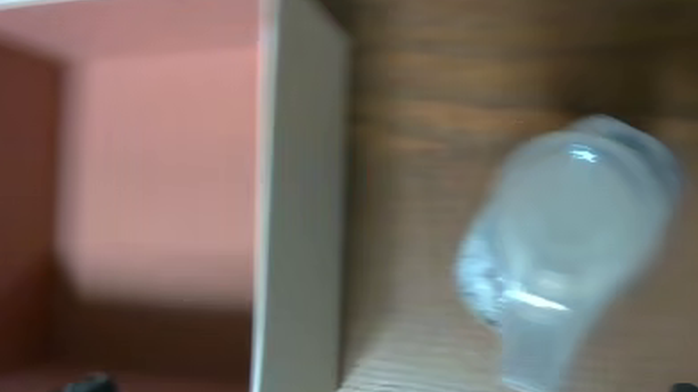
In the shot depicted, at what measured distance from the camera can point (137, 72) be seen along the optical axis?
1.166 ft

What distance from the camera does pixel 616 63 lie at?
0.886ft

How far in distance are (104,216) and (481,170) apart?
226 mm

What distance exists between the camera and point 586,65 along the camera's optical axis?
27.5cm

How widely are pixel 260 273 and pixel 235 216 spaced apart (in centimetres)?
11.3

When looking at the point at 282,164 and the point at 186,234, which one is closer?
the point at 282,164

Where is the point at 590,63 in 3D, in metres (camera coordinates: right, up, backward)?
(0.117, 0.064, -0.274)

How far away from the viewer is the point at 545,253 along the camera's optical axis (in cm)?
15.0

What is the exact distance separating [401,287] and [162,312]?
0.141 metres

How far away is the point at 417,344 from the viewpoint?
28.8 cm

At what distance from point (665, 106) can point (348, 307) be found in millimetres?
183

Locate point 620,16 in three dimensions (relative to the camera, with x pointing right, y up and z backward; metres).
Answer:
(0.130, 0.086, -0.272)

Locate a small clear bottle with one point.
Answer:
(567, 246)

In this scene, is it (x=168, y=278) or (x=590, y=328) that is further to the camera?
(x=168, y=278)

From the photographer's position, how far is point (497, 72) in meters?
0.288

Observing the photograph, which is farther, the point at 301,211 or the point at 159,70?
the point at 159,70

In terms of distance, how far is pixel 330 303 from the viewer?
28.6 centimetres

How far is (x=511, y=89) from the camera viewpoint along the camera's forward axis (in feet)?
0.935
